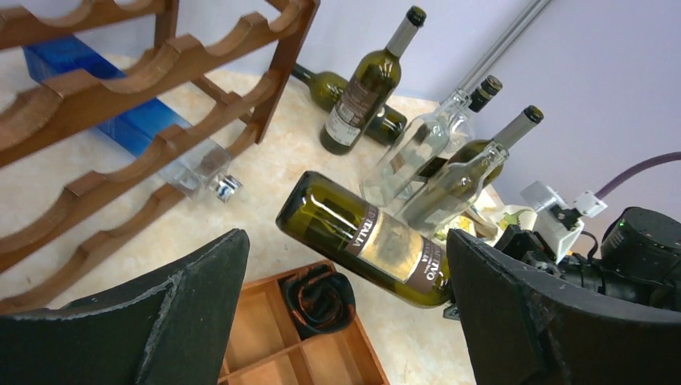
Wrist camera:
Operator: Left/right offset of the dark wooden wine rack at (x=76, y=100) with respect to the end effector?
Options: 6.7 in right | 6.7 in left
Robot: 6.7 in left
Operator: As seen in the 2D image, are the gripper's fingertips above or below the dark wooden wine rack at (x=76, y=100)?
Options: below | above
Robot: below
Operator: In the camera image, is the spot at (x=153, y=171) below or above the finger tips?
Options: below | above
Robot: above
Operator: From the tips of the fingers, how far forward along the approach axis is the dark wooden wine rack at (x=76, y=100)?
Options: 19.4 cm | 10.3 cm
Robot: 10.3 cm
